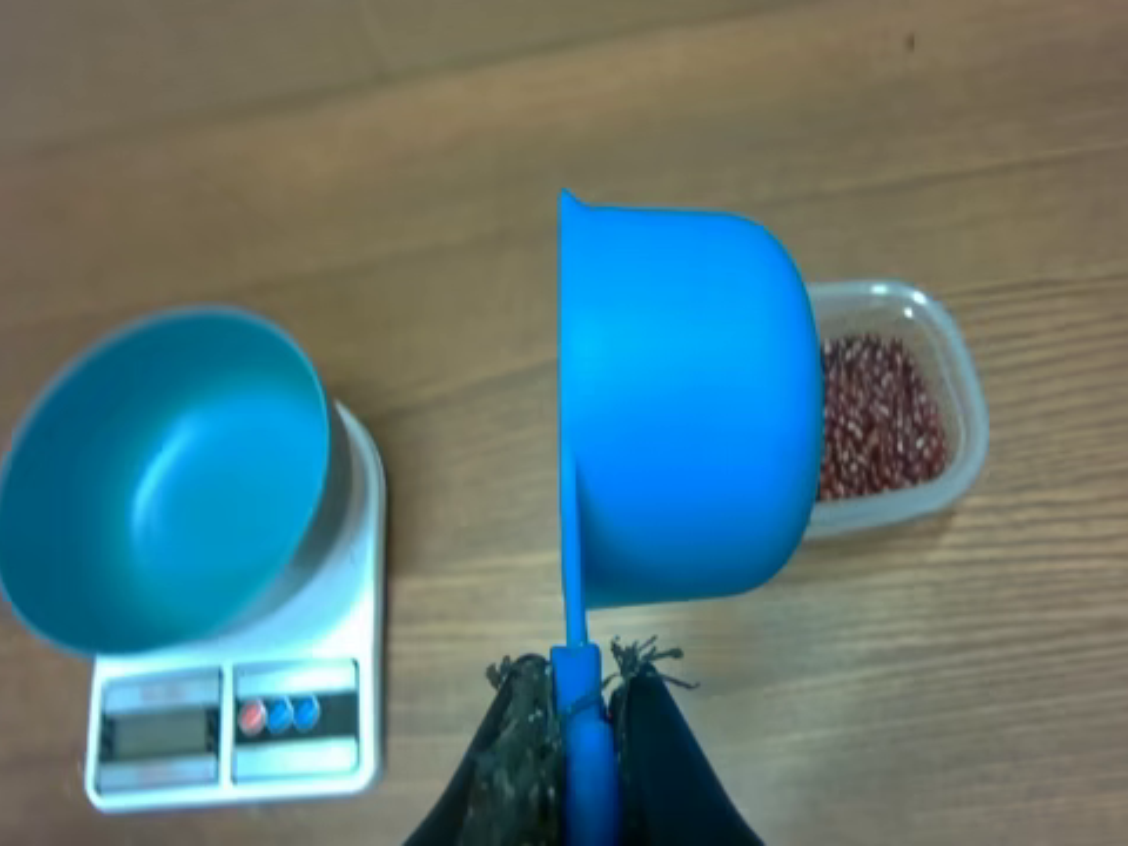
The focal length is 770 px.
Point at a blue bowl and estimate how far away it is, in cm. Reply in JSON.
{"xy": [160, 473], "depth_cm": 41.8}
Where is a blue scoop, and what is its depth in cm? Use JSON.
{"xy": [689, 330], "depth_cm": 10.4}
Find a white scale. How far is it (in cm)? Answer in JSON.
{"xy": [233, 715], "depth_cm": 38.3}
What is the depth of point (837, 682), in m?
0.369
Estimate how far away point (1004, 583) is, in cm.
37.6
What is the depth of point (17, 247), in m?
0.556
